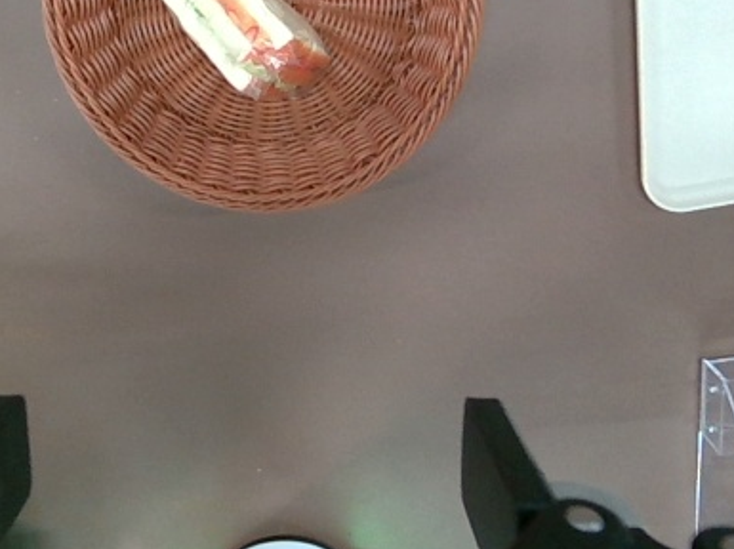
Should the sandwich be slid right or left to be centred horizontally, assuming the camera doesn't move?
right
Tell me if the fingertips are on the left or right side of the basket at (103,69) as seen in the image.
right
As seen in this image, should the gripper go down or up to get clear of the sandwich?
down
